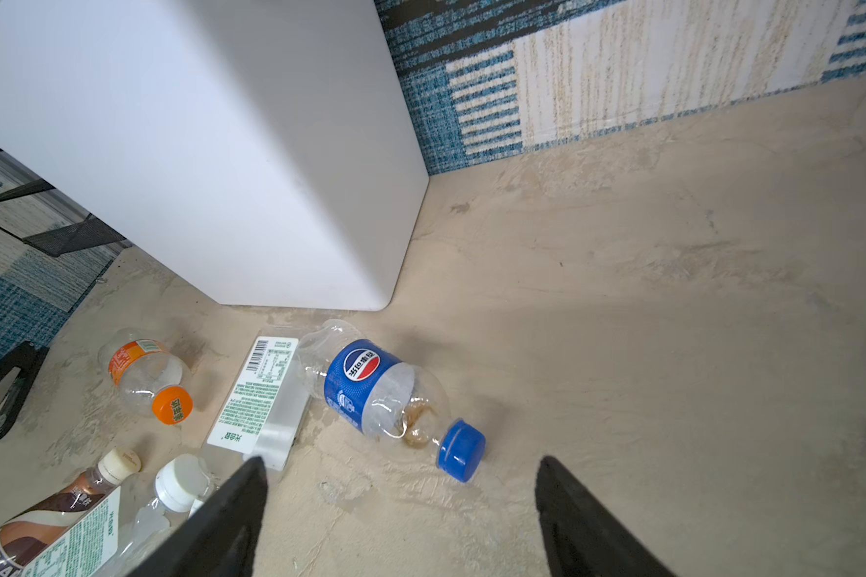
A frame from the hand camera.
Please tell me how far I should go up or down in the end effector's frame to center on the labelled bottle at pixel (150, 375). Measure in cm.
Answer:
For the arm to point straight at the labelled bottle at pixel (150, 375), its up/down shift in the gripper's frame is 13.9 cm down.
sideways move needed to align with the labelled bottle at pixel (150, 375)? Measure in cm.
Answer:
Should be 25.6 cm to the left.
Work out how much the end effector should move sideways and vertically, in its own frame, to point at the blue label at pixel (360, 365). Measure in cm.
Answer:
To center the blue label at pixel (360, 365) on the tool axis, the gripper moves 2.8 cm to the left and 6.4 cm down.
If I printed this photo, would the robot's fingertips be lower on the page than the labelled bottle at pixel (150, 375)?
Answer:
Yes.
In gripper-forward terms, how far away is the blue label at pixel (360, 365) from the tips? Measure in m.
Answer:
The blue label at pixel (360, 365) is 0.129 m ahead.
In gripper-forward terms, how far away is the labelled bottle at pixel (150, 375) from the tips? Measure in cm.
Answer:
The labelled bottle at pixel (150, 375) is 20.9 cm ahead.
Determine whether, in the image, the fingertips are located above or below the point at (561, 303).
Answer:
In the image, the fingertips are below the point at (561, 303).
